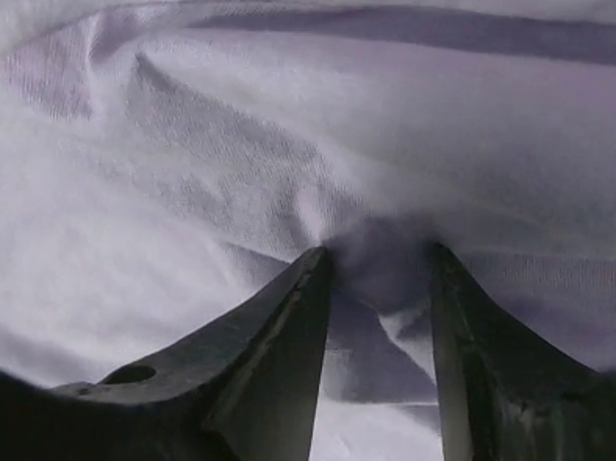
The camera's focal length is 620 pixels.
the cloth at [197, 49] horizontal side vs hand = left
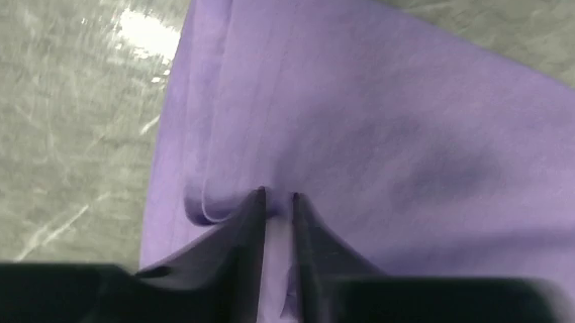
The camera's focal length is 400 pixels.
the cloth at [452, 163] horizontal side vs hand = right
